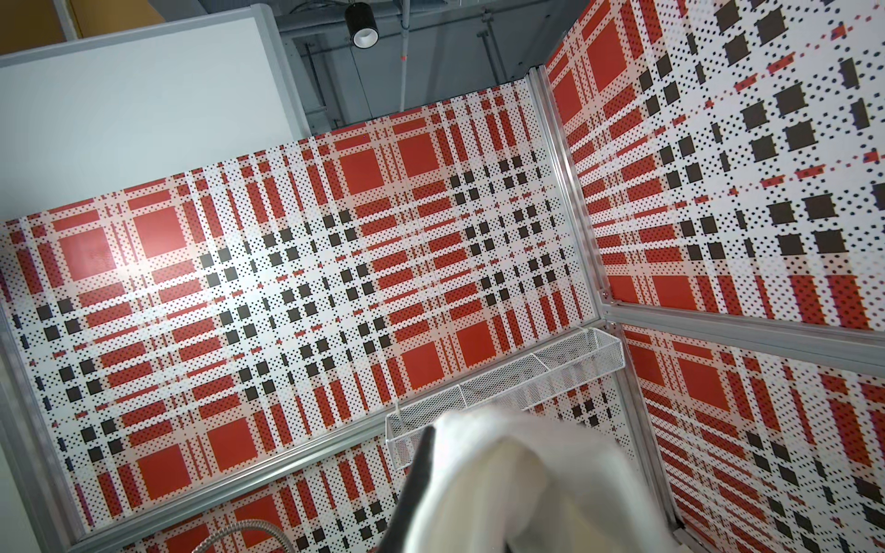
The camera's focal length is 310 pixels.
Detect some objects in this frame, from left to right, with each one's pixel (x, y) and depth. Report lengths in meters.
whiteboard: [79, 120], 0.562 m
white wire basket: [568, 363], 0.544 m

